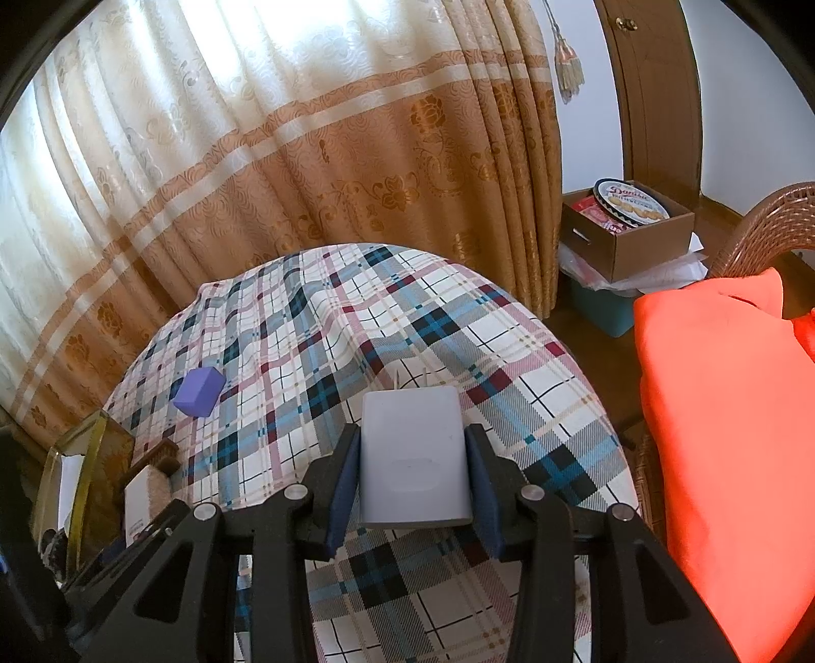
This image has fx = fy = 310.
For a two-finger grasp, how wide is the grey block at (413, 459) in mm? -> 37 mm.
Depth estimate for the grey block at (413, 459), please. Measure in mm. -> 103 mm.
